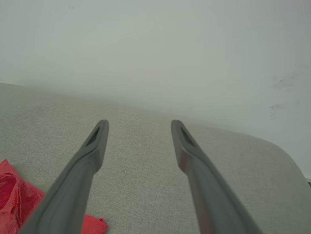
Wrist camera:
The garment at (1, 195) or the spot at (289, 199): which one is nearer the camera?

garment at (1, 195)

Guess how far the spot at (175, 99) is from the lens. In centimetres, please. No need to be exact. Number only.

63

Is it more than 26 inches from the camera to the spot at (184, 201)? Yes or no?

No

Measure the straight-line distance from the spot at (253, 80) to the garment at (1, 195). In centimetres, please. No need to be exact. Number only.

67

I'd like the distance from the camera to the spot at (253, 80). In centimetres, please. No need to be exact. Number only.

54

